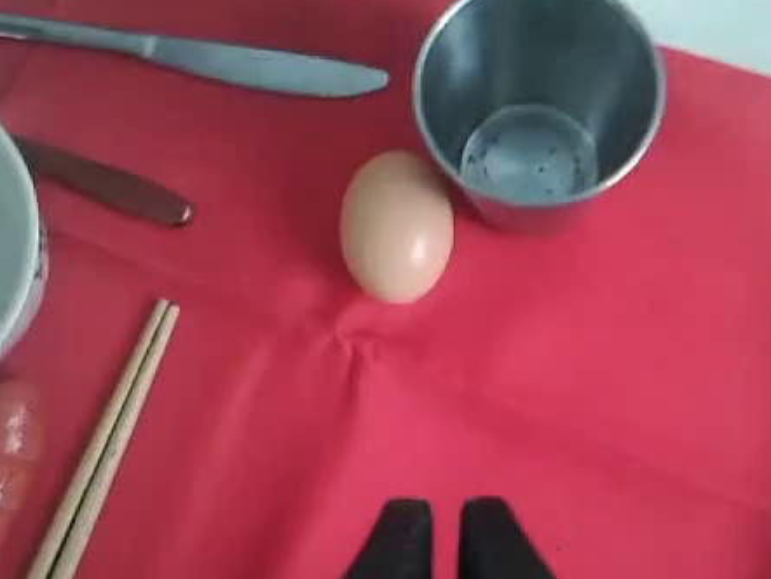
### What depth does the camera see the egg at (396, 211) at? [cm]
About 30.7 centimeters from the camera.

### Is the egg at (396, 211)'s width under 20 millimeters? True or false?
false

